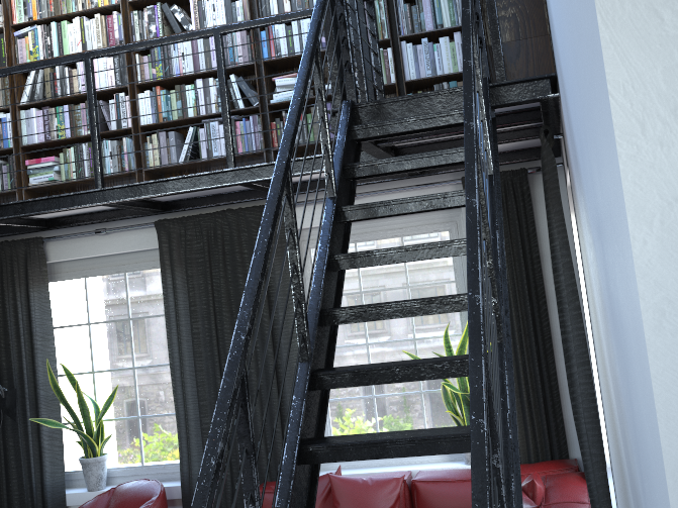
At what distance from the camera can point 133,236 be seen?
6.23 metres

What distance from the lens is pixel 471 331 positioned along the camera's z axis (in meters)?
1.97

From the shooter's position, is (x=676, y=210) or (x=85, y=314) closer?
(x=676, y=210)

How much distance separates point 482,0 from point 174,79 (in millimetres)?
2800

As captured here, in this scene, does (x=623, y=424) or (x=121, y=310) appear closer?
(x=623, y=424)

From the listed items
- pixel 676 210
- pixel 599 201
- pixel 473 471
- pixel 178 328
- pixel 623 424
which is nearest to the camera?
pixel 676 210

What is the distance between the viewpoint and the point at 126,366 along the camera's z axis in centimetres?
639

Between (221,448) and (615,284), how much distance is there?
0.91m

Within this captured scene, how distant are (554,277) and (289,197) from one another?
173 cm

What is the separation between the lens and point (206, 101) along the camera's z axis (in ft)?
19.2

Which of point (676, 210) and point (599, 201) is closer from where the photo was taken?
point (676, 210)

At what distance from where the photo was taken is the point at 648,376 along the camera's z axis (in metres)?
1.06

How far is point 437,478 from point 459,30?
271 cm

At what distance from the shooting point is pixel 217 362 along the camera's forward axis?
5929 millimetres

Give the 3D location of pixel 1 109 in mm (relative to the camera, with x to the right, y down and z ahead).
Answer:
(-2343, -1003, 6179)

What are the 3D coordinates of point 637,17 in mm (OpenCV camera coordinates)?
(348, -276, 1027)

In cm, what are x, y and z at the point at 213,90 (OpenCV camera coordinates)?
(-82, -107, 581)

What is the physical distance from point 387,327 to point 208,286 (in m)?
1.21

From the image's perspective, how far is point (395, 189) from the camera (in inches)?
224

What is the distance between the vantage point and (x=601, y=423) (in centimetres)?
513

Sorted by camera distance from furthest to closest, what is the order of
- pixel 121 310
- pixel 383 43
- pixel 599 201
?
pixel 121 310 > pixel 383 43 > pixel 599 201

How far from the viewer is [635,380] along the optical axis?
133 cm

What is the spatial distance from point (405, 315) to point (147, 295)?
3.90 m
